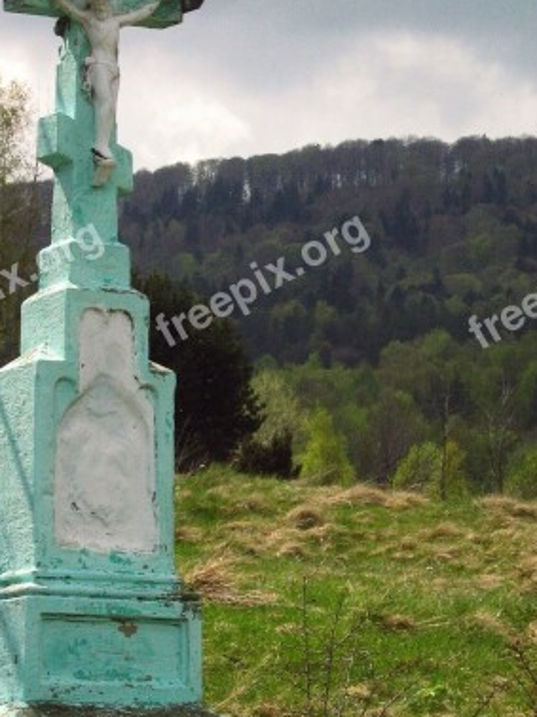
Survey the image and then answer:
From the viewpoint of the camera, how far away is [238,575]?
15.8 meters

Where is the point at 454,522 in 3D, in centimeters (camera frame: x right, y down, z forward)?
(227, 201, 2036)

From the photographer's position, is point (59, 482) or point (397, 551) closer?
point (59, 482)

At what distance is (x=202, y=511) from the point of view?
19.7m

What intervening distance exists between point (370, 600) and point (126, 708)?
8.26 meters

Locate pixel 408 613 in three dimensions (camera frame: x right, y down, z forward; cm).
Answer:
(123, 224, 1466)

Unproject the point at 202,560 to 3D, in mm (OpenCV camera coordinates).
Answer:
(-676, 2059, 17040)

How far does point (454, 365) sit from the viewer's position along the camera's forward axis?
7564 centimetres

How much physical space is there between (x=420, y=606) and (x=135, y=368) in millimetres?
7978

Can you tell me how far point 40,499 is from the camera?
7.18 meters

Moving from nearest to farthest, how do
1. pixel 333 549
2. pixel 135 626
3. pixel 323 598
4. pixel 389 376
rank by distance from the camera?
pixel 135 626 < pixel 323 598 < pixel 333 549 < pixel 389 376

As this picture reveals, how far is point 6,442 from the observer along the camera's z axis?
7.48 meters

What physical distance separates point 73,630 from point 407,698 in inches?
213

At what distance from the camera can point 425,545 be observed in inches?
749

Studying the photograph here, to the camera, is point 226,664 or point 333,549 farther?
point 333,549

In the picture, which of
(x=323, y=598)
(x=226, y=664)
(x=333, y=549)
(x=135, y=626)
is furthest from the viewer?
(x=333, y=549)

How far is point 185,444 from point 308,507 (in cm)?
1065

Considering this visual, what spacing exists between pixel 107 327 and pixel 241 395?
82.1ft

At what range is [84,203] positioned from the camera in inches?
309

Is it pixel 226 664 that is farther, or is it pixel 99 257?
pixel 226 664

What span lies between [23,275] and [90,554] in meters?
28.7

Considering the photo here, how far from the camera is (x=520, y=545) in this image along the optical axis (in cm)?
1908

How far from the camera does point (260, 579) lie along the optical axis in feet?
52.1
